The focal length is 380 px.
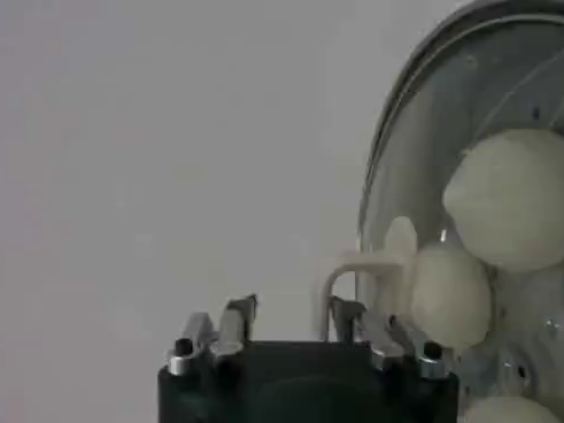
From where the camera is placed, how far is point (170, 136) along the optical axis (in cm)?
44.0

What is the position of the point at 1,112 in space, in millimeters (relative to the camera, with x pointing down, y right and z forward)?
(-112, -316, 421)

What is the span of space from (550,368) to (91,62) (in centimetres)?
48.2

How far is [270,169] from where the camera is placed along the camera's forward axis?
1.522ft

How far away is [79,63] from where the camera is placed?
0.413 metres

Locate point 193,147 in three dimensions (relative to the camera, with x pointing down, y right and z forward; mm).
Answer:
(-75, -104, 446)

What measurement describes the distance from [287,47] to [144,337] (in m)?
0.410

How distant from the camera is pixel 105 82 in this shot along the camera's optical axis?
42.0cm

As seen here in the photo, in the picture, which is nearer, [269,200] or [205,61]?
[205,61]

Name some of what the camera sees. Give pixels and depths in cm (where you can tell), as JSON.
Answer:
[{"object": "baozi", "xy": [517, 199], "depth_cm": 18.4}, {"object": "cover", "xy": [419, 138]}]

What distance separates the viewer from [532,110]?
0.206 metres

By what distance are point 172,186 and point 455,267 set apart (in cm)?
32.5

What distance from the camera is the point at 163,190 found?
45.6cm

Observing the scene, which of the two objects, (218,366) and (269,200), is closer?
(218,366)

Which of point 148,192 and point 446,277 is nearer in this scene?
point 446,277

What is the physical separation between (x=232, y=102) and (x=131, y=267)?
0.787 feet

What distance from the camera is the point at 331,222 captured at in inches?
19.29

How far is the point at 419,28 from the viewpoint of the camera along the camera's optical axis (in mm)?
428
